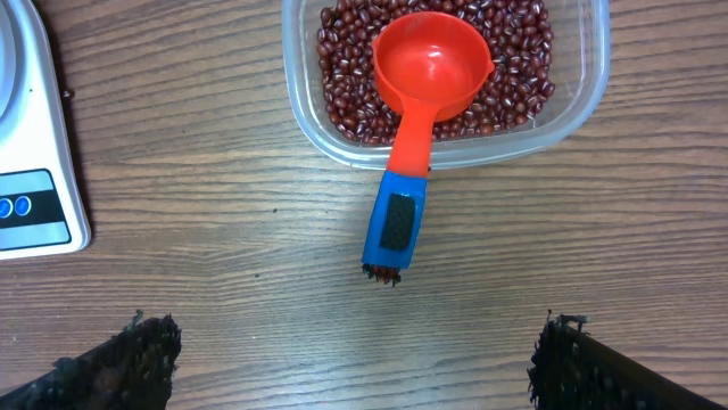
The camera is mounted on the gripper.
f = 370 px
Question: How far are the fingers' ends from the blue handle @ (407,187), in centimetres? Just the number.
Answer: 10

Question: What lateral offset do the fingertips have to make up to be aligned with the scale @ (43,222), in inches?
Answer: left by 9

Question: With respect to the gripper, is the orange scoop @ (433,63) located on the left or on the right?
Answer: right

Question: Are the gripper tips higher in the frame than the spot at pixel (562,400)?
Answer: yes

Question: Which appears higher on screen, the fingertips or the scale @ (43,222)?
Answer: the scale @ (43,222)

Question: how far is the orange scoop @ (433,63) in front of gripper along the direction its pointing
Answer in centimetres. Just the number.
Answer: 17

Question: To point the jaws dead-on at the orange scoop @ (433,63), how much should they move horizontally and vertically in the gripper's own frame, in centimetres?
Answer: right by 4, then up by 6

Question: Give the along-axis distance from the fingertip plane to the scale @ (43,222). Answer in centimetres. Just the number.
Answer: 16

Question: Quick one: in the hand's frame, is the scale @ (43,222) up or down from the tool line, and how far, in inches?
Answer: down by 2

